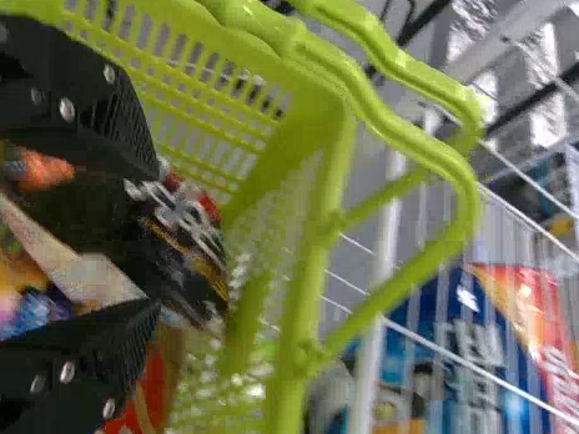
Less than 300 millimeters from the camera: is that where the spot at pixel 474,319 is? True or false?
false
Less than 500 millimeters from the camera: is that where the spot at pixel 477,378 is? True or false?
true
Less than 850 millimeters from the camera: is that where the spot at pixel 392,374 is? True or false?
true
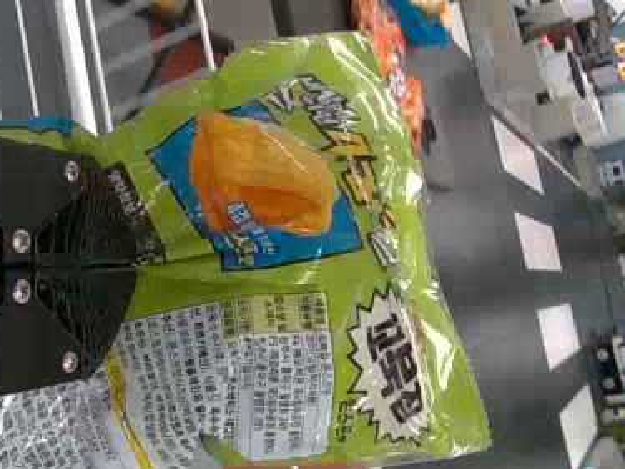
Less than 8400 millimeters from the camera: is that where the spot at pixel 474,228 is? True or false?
true
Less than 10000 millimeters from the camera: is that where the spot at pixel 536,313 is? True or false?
true
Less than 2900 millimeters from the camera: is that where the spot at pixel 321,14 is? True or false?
true
